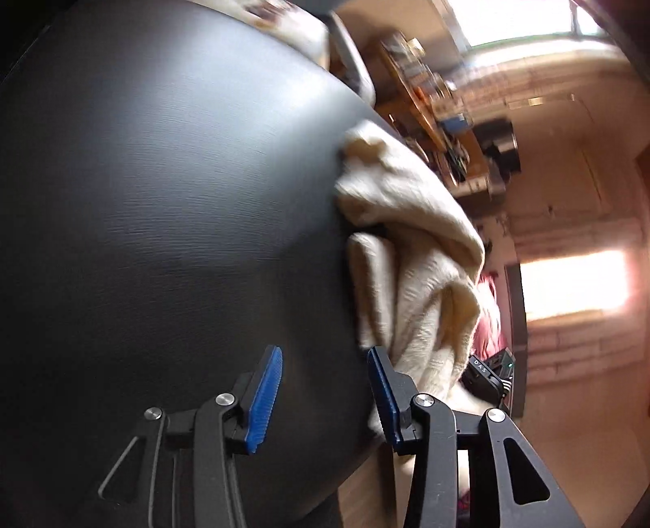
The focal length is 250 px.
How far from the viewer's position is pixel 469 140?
5.105 ft

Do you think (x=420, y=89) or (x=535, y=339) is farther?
(x=535, y=339)

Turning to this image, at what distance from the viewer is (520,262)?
215.2 centimetres

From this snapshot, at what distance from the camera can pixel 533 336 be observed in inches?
81.91

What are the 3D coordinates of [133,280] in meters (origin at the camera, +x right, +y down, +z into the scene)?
(-0.102, -0.002, 0.105)

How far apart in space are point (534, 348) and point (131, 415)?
129.73 inches

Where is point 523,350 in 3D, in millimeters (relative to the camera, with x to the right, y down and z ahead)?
(2305, 774, 2141)

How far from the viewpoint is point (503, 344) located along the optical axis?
7.404ft

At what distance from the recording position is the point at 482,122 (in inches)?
57.99

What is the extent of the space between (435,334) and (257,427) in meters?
0.20

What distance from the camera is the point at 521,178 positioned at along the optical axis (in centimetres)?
198.4

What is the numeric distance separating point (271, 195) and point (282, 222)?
0.96 inches

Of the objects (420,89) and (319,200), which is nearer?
(319,200)

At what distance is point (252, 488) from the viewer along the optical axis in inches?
5.07

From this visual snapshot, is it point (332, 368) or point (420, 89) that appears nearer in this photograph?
point (332, 368)

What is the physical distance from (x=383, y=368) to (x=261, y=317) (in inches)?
3.80

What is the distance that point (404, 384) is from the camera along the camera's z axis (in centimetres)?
8.8

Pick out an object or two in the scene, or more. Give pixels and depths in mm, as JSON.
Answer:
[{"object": "black table", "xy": [162, 202], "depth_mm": 122}, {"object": "wooden shelf rack", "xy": [430, 106], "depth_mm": 1004}]
